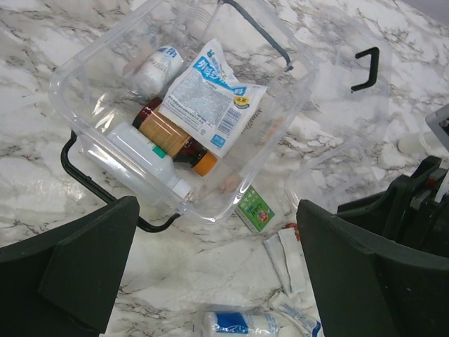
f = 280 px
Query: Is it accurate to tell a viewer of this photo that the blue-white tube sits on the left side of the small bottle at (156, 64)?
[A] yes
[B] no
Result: [B]
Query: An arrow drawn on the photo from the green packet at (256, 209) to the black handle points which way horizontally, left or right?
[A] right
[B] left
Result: [B]
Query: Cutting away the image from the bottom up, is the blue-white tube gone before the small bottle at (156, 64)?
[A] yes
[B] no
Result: [A]
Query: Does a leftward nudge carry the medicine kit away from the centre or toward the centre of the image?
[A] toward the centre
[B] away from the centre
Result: [B]
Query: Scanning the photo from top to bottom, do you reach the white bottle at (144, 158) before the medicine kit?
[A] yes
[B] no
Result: [B]
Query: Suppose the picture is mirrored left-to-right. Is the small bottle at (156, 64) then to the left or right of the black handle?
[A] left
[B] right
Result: [A]
